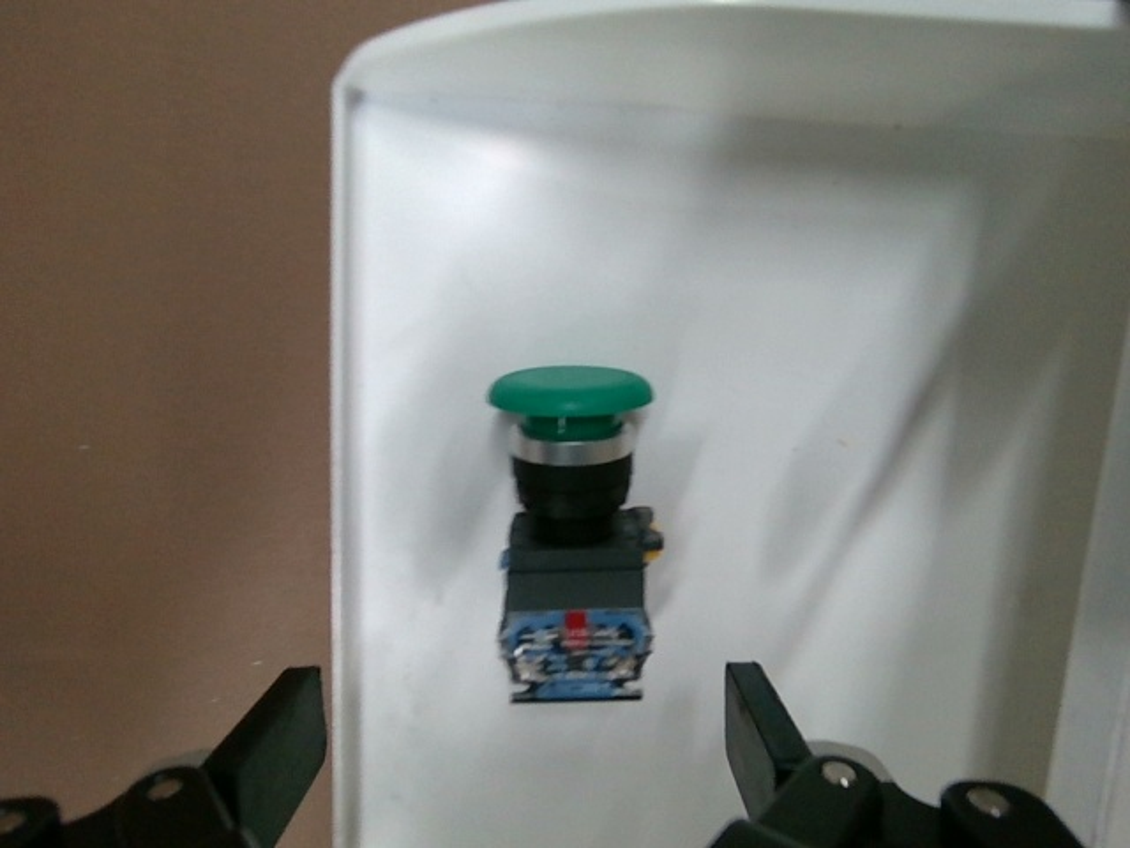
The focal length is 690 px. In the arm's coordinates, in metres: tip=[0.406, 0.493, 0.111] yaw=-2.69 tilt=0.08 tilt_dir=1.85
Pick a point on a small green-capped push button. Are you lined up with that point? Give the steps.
Small green-capped push button: at (567, 401)
Spot straight below the gripper: (534, 595)
Error right in the picture ~ 0.011 m
Error up in the picture ~ 0.056 m
Picture right, in the arm's axes = (cos(yaw), sin(yaw)) = (cos(-2.69), sin(-2.69)) = (-0.900, -0.436)
Picture up, in the arm's axes = (-sin(yaw), cos(yaw)) = (0.436, -0.900)
Move = error right * picture right + error up * picture up = 0.011 * (-0.900, -0.436) + 0.056 * (0.436, -0.900) = (0.015, -0.055) m
Target = tip + move = (0.406, 0.493) + (0.015, -0.055) = (0.421, 0.438) m
Length of the move = sqrt(0.015**2 + (-0.055)**2) = 0.057 m
Lined up (within 0.02 m)? 0.057 >= 0.02, so no
